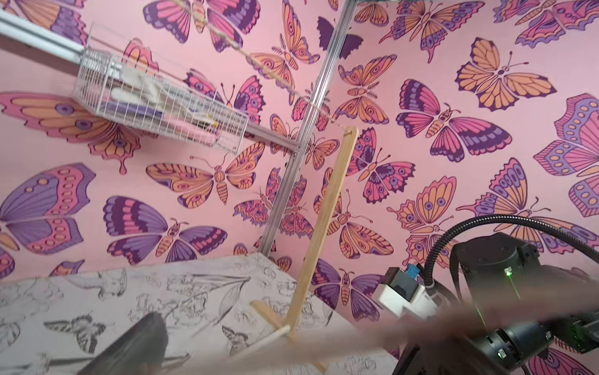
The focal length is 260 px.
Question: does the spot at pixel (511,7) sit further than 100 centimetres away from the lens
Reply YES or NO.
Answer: NO

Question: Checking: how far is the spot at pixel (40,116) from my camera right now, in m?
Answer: ~0.442 metres

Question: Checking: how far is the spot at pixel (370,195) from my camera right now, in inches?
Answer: ~33.3 inches

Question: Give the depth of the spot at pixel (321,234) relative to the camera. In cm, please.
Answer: ~57.8 centimetres

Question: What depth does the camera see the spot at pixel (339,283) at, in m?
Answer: ~0.882 metres

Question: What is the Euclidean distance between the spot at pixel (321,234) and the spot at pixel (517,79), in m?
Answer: ~0.605 metres

